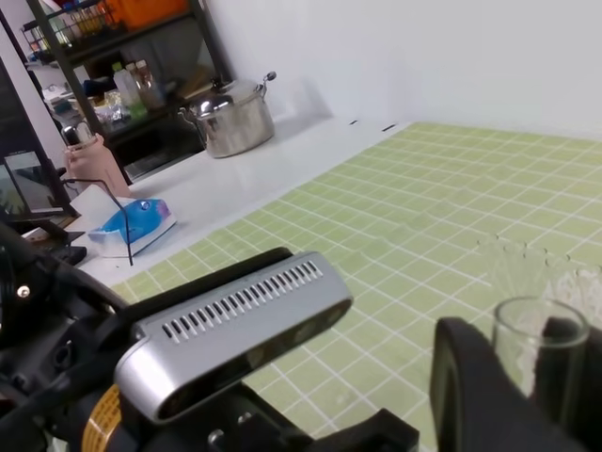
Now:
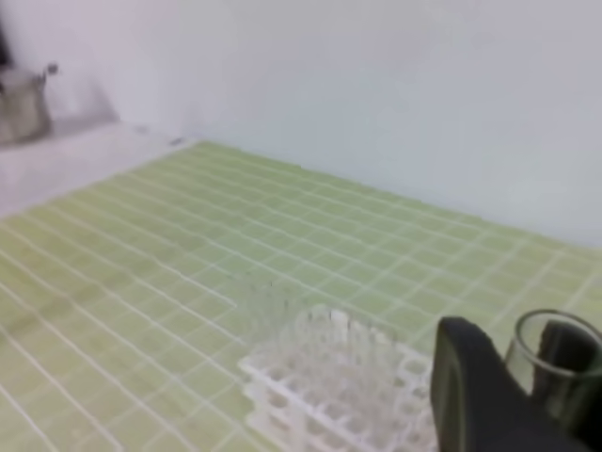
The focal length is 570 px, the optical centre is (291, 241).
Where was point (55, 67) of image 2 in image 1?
[273, 76]
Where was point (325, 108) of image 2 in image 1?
[553, 64]
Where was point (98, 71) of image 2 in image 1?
[309, 72]
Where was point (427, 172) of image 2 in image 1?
out of view
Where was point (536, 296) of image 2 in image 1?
out of view
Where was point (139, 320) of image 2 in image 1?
[380, 298]
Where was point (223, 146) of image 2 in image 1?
[437, 124]
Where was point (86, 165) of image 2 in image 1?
[308, 161]
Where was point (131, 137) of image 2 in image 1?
[344, 130]
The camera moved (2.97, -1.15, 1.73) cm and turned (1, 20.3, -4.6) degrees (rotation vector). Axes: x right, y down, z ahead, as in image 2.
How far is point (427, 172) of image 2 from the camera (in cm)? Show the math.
Same point in image 1: out of view, so can't triangulate
Estimated depth ≈ 82.1 cm
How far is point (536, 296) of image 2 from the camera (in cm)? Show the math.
Same point in image 1: out of view, so can't triangulate
Estimated depth ≈ 62.5 cm
